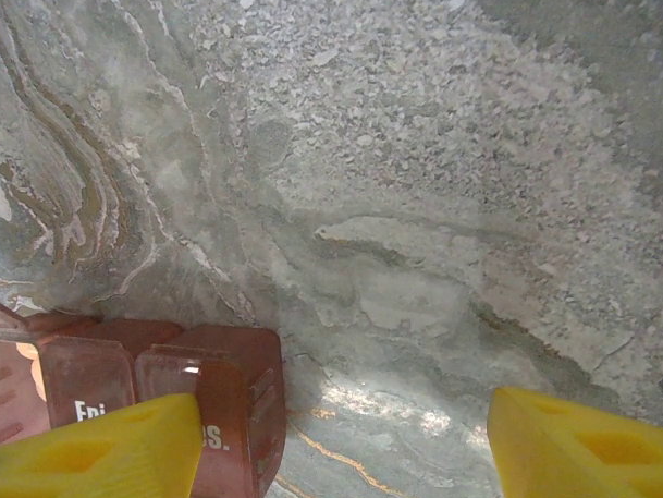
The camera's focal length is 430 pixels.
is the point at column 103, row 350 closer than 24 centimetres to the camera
Yes
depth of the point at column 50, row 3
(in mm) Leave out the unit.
113
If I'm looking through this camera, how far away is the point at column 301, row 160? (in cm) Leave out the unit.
10.1
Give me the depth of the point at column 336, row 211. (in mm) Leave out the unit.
101
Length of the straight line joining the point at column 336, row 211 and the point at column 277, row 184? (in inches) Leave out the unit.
0.6
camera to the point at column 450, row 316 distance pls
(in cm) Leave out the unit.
9.7
